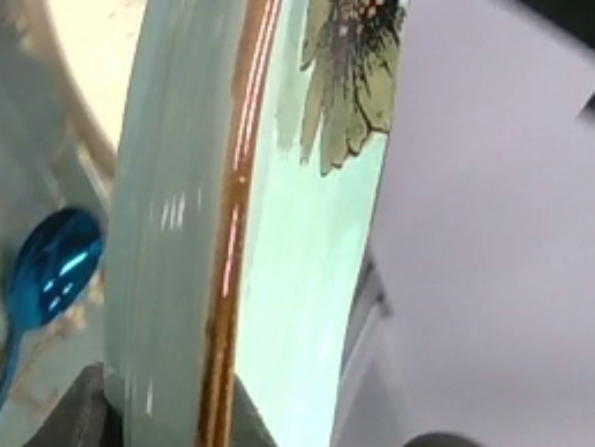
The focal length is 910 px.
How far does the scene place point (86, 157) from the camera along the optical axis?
39.4 cm

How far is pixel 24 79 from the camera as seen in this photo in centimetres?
37.4

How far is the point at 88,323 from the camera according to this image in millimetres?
396

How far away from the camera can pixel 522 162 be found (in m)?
0.673

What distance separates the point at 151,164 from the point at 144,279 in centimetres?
1.3

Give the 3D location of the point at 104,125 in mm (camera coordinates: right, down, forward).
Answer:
(-86, -43, 399)

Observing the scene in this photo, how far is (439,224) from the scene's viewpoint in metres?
0.714

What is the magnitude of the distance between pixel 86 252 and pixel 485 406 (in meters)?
0.507

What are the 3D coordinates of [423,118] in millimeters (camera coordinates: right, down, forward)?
(90, -76, 676)

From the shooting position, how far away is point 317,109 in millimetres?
202

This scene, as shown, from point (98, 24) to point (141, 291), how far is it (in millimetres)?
365

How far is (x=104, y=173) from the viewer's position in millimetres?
416

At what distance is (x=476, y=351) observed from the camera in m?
0.759

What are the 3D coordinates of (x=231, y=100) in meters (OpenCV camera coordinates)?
(-0.007, -0.012, 0.091)

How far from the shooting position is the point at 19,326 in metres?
0.347
